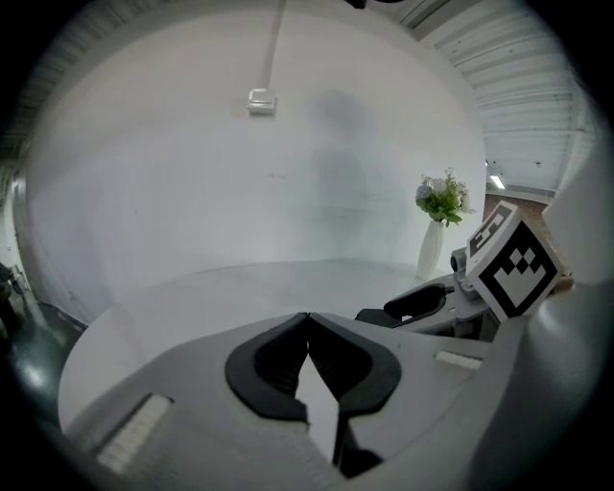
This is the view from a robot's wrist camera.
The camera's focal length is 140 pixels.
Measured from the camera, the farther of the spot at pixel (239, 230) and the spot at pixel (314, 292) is the spot at pixel (239, 230).
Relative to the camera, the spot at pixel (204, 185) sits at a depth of 16.4 inches.
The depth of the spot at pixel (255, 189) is 18.1 inches.
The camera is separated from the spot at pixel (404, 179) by 22.5 inches.
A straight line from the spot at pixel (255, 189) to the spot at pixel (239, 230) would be 6.1 inches long.
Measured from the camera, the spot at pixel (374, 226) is 23.6 inches away.
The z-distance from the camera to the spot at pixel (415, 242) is 27.0 inches.
